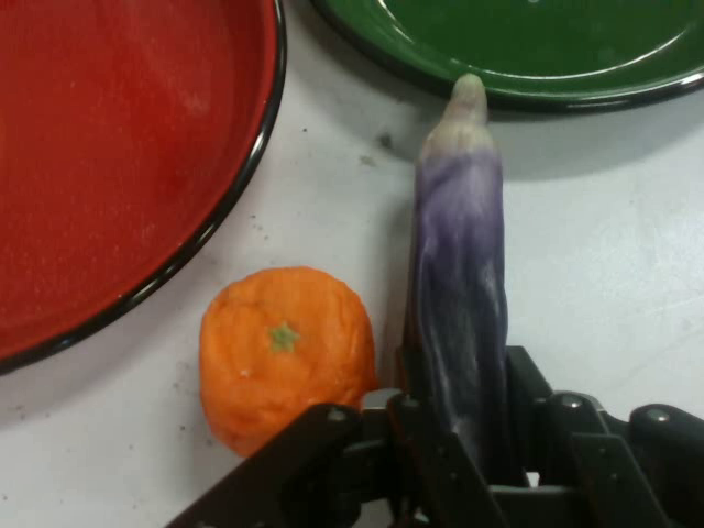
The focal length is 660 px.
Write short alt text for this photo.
A purple eggplant at a black gripper, beside an orange fruit and two colored dishes.
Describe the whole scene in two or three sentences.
A black gripper reaches in from the bottom of the photo around a long purple eggplant on a white surface. An orange citrus fruit sits to the left of the eggplant. Parts of a red dish and a green dish, both with dark rims, show at the top left and top right.
Say which is nearer to the lens: the purple eggplant located at (460, 274) or the point at (48, 435). Answer in a sentence.
Between the purple eggplant located at (460, 274) and the point at (48, 435), the one that comes first in depth is the purple eggplant located at (460, 274).
how far away is the point at (516, 383) from the camera in this shot
Answer in a sentence.
The distance from the camera to the point at (516, 383) is 16.1 cm.
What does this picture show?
It shows a close view of an eggplant and an orange fruit on a white surface, with a red dish, a green dish and a black gripper around them.
Kindly provide the distance between the purple eggplant located at (460, 274) and the orange located at (286, 352). Answer in a sentence.
The purple eggplant located at (460, 274) and the orange located at (286, 352) sit about 5.4 cm from each other.
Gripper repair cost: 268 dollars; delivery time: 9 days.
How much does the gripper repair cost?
268 dollars
